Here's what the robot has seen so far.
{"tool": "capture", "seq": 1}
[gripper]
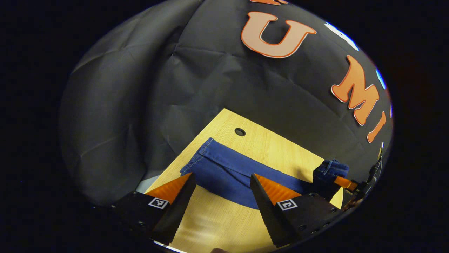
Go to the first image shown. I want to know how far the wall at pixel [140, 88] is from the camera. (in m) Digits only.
0.361
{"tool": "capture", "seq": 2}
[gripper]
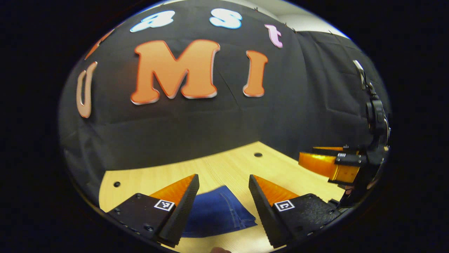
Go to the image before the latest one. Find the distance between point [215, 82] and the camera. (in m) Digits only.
0.548
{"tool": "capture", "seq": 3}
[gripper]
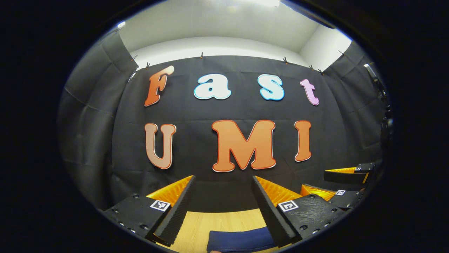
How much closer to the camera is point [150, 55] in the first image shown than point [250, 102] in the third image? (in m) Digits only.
0.352
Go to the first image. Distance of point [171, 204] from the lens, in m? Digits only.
0.068
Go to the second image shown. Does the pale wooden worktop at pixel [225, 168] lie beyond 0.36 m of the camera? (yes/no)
yes
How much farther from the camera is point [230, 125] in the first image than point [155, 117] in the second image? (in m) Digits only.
0.148
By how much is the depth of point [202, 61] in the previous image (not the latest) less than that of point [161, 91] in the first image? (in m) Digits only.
0.137
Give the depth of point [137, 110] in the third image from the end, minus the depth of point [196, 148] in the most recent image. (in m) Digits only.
-0.162
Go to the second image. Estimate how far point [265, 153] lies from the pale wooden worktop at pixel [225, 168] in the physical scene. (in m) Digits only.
0.292
